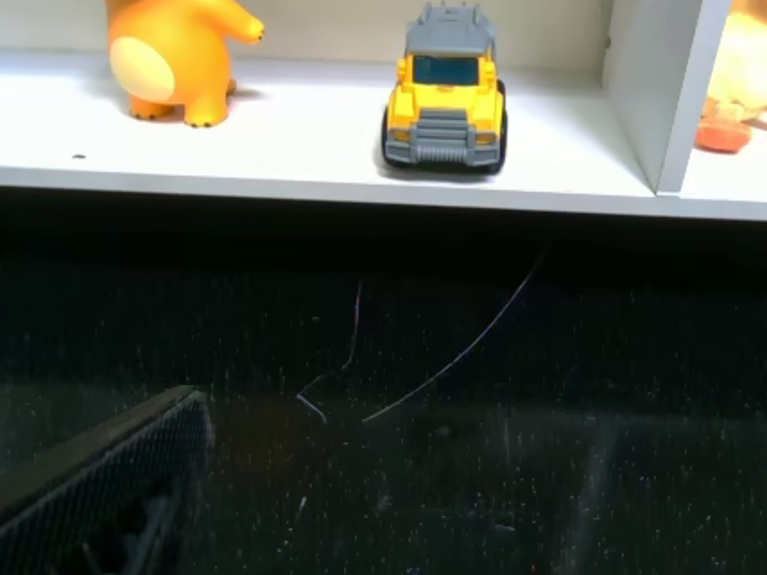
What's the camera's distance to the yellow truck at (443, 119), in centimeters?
27.1 cm
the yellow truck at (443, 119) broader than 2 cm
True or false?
True
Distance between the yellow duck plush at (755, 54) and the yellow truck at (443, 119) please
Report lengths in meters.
0.202 m
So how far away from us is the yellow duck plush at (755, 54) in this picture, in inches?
13.4 in
